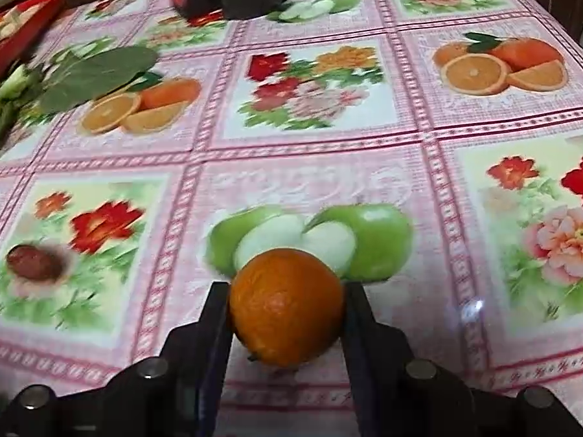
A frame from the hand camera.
Please check if the orange near (286, 298)'s width goes beyond 1 cm.
A. No
B. Yes
Answer: B
Estimate depth: the orange near (286, 298).
A. 17 cm
B. 30 cm
C. 10 cm
Answer: C
